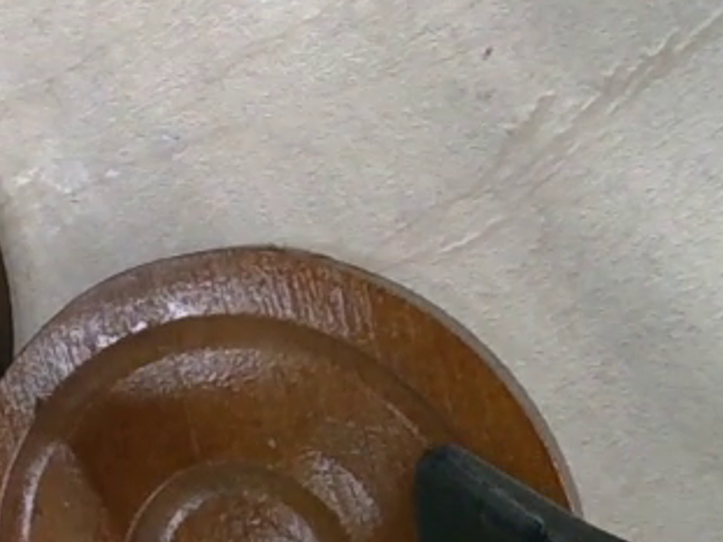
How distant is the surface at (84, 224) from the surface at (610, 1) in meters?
approximately 0.092 metres
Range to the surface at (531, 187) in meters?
approximately 0.163 metres
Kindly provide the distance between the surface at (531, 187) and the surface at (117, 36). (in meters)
approximately 0.075 metres
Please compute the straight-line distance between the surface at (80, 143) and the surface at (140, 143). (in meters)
approximately 0.012 metres
